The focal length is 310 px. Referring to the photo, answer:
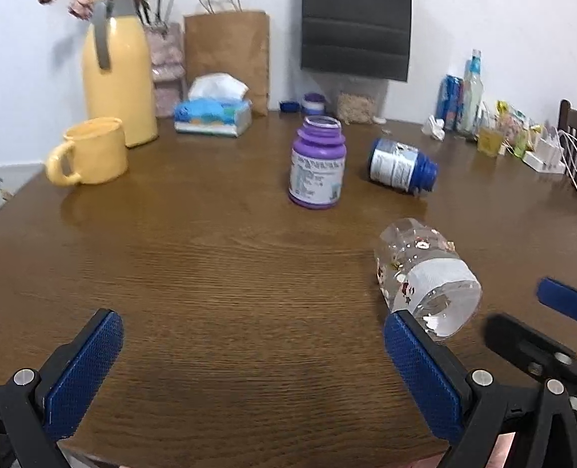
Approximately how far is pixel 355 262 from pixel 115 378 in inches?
9.06

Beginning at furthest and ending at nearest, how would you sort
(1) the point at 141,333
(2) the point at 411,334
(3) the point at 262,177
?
(3) the point at 262,177 → (1) the point at 141,333 → (2) the point at 411,334

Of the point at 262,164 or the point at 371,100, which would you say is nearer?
the point at 262,164

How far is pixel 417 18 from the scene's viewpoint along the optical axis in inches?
24.98

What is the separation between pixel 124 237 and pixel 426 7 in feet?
2.931

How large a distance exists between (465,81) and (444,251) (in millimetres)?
795

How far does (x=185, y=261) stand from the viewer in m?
0.274

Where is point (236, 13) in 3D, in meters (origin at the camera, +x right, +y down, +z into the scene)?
(-0.107, -0.512, 0.579)

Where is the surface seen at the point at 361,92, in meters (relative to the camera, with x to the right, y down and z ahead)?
(0.184, -0.337, 0.677)

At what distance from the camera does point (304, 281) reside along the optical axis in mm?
267

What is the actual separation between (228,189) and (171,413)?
288mm

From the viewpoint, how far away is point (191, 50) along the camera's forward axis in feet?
2.056

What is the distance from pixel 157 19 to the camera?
0.516 m

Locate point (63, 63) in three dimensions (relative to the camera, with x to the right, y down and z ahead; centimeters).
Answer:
(-64.1, -49.8, 61.5)

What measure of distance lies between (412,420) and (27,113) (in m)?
1.174

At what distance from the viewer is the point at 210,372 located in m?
0.187

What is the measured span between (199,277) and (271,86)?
644 mm

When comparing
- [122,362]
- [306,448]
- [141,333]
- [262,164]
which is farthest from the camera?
[262,164]

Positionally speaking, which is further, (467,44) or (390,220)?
(467,44)

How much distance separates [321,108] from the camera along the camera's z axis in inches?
29.06

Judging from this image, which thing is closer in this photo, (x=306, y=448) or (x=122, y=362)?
(x=306, y=448)

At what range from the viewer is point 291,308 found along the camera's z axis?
0.241m

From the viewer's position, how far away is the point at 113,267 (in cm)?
25.5
